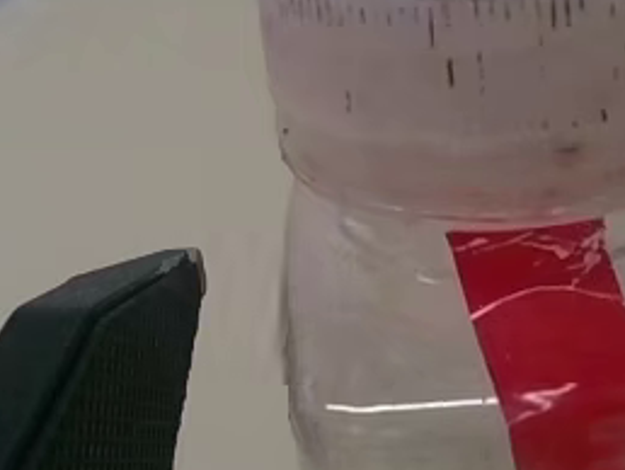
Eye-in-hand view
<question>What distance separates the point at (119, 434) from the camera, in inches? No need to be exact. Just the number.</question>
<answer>3</answer>
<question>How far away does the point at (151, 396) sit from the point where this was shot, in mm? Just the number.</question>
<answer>86</answer>
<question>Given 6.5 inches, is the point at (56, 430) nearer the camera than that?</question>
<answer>Yes</answer>
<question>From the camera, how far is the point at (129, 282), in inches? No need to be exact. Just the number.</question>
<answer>3</answer>
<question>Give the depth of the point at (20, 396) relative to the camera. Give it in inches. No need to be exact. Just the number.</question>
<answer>3</answer>
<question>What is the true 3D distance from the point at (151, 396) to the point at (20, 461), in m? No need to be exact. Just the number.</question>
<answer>0.02</answer>
